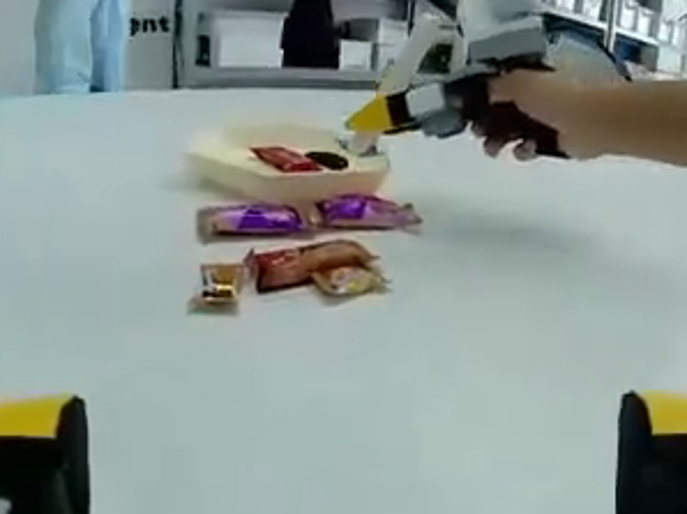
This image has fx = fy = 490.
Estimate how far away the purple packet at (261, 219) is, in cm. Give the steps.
Actual size ≈ 8.1 cm
Edges: (197, 222), (305, 218)
Size in pixels = √((305 − 197)² + (222 − 218)²) = 108 px
Distance from the camera = focal length × actual size ÷ size in pixels = 490 × 8.1 ÷ 108 = 36.8 cm
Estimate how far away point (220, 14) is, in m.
2.34
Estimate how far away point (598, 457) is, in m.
0.16
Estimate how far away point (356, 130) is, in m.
0.41
